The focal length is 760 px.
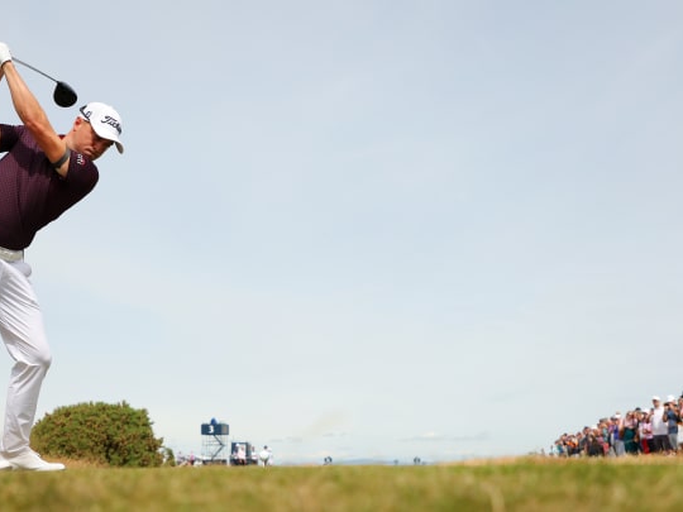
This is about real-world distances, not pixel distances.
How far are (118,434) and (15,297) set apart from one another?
13.1 m

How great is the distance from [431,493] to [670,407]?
2380 centimetres

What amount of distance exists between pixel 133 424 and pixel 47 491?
673 inches

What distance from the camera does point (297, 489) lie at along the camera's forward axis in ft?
9.88

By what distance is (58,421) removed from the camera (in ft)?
62.2

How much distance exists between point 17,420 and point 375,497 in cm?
517

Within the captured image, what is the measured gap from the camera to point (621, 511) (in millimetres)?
2615

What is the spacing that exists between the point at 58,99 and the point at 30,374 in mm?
2796

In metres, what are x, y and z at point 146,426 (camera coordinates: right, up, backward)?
(-5.11, -4.46, -19.72)

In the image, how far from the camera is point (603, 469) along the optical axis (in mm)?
3715

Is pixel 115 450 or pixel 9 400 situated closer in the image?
pixel 9 400

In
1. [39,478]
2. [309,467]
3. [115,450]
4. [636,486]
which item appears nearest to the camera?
[636,486]

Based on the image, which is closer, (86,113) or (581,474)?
(581,474)

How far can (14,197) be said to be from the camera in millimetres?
6516

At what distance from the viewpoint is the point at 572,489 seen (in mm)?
2918

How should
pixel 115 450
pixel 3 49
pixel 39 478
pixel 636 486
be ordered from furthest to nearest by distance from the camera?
1. pixel 115 450
2. pixel 3 49
3. pixel 39 478
4. pixel 636 486

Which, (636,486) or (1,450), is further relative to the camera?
(1,450)

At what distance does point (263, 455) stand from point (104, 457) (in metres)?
14.8

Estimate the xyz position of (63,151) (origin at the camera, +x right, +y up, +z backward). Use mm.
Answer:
(-2446, 924, -6624)

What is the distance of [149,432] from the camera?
64.9 feet

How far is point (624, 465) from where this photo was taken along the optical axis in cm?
409

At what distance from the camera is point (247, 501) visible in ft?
9.39

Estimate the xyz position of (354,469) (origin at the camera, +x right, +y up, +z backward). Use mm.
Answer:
(72, -1180, -4195)
